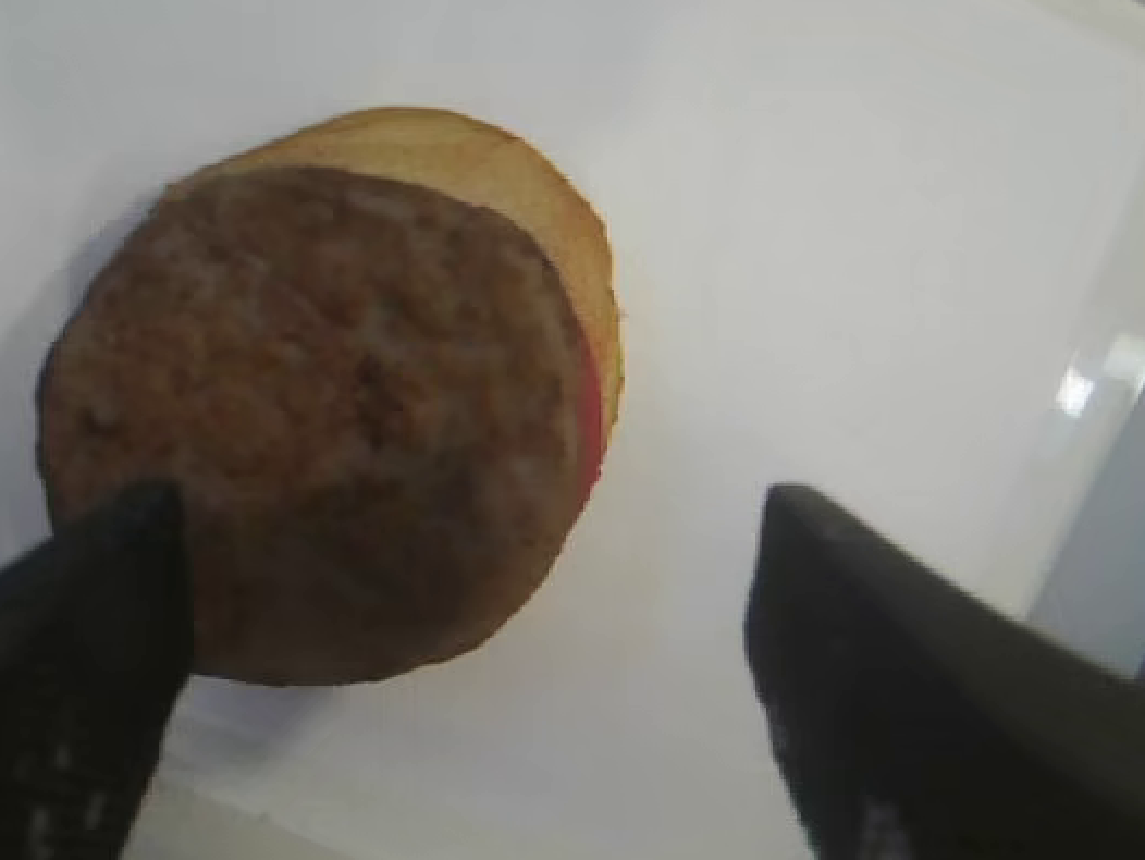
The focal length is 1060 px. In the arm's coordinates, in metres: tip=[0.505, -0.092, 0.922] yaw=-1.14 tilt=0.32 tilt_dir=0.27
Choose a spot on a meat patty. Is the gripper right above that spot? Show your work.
Meat patty: pixel (321, 421)
Spot straight below the gripper: (456, 478)
Offset right in the image ~ -0.022 m
Offset up in the image ~ 0.010 m
Image right, in the arm's axes = (cos(yaw), sin(yaw)) = (cos(-1.14), sin(-1.14)) = (0.418, -0.909)
Image up, in the arm's axes = (-sin(yaw), cos(yaw)) = (0.909, 0.418)
Move = offset right * image right + offset up * image up = -0.022 * (0.418, -0.909) + 0.010 * (0.909, 0.418) = (0.000, 0.024) m
Target = tip + move = (0.505, -0.092) + (0.000, 0.024) = (0.505, -0.068) m
Distance to move = sqrt(0.000**2 + 0.024**2) = 0.024 m
Lined up (within 0.02 m)? 0.024 >= 0.02, so no
